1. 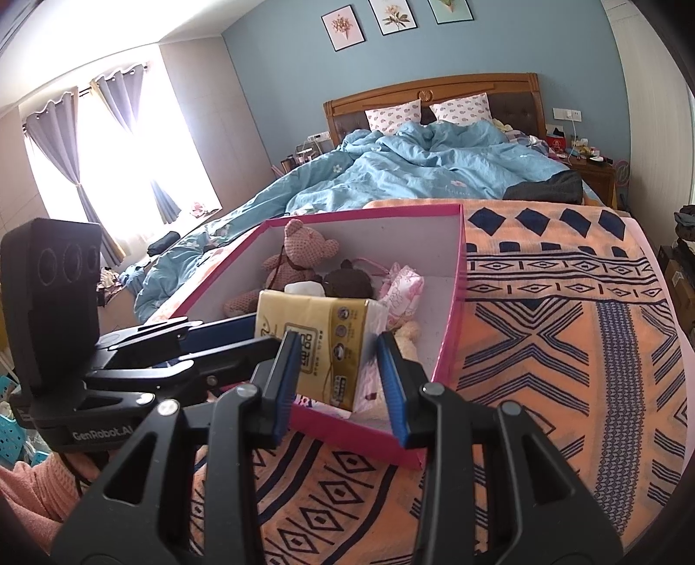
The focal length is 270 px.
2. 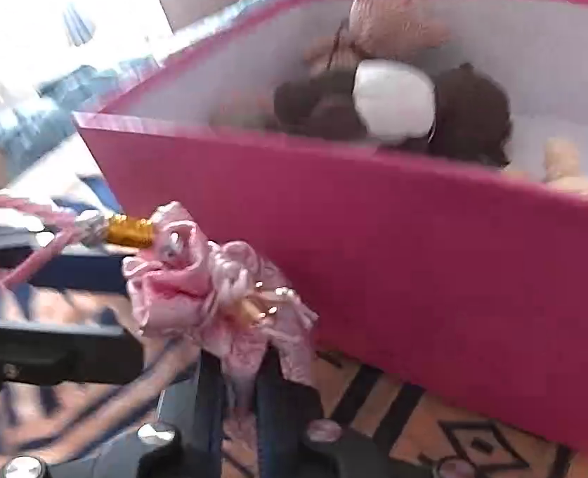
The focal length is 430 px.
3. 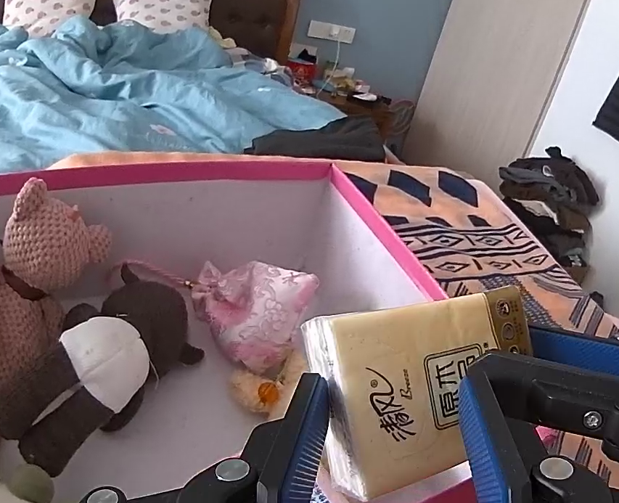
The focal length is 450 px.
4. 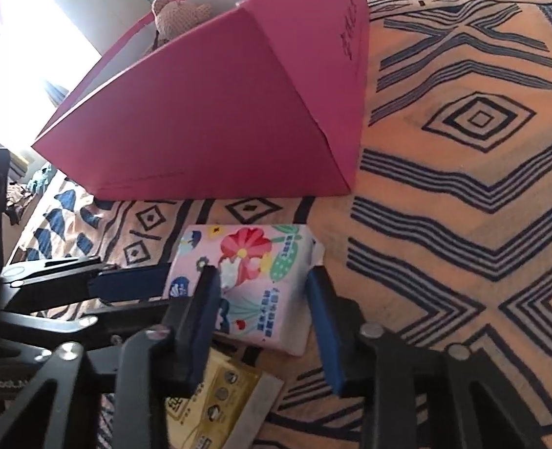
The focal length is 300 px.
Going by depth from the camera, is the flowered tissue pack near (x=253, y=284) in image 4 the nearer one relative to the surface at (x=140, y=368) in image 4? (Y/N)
N

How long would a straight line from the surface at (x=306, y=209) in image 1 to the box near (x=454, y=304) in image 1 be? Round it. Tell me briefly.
Best guess: 3 feet.

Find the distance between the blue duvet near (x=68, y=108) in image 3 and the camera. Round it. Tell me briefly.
Around 3 feet.

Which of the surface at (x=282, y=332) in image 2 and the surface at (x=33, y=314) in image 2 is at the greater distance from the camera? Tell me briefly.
Farther: the surface at (x=33, y=314) in image 2

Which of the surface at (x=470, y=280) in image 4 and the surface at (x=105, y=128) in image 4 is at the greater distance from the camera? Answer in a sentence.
The surface at (x=105, y=128) in image 4 is farther.

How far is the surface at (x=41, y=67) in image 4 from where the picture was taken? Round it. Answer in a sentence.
I'd say 6 feet.

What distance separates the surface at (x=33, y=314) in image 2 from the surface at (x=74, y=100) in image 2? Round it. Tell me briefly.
Looks like 3 feet.

